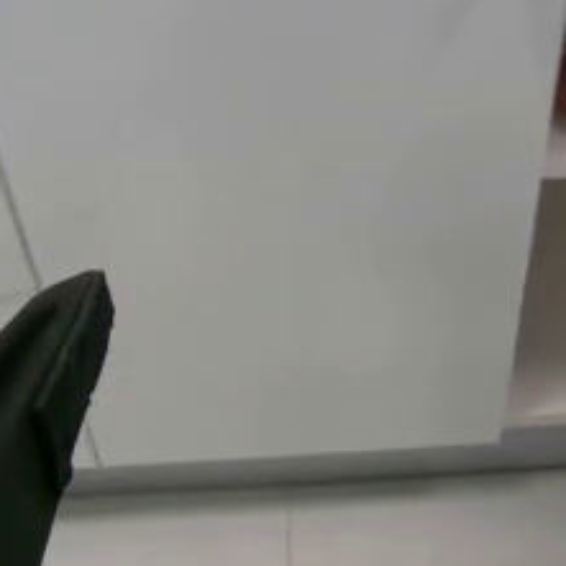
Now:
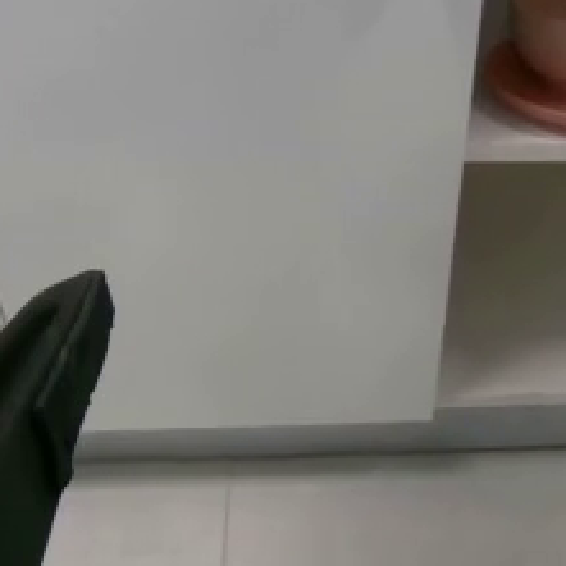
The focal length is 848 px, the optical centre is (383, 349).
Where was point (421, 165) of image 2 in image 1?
[496, 185]
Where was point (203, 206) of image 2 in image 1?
[270, 234]
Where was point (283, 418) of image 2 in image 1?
[347, 445]
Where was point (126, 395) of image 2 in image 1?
[187, 428]
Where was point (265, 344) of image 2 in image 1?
[330, 372]
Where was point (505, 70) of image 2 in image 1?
out of view
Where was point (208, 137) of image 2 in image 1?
[278, 163]
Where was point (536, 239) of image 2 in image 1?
out of view
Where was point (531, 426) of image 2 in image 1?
out of view
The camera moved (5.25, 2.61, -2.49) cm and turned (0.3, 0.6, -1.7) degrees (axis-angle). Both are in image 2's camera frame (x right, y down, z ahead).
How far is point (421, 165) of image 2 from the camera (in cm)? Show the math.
Same point in image 1: (496, 185)
Lens distortion: small
Corrected for the turn = (496, 185) rotated by (-0.3, -0.6, 1.7) degrees = (492, 193)
Disparity in x = 492 − 421 = 71 px
Pixels from centre = 492 − 383 = 109 px
Depth = (focal length × move right − pixels from centre × move ahead) ÷ disparity = (848 × 5.25 − 109 × (-2.49)) ÷ 71 = (4452 − (-271.41)) ÷ 71 = 4723.41 ÷ 71 = 66.5 cm
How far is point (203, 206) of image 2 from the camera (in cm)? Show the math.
Same point in image 1: (270, 234)
Lens distortion: small
Corrected for the turn = (270, 234) rotated by (-0.3, -0.6, 1.7) degrees = (264, 235)
Disparity in x = 264 − 203 = 61 px
Pixels from centre = 264 − 383 = -119 px
Depth = (focal length × move right − pixels from centre × move ahead) ÷ disparity = (848 × 5.25 − (-119) × (-2.49)) ÷ 61 = (4452 − 296.31) ÷ 61 = 4155.69 ÷ 61 = 68.1 cm
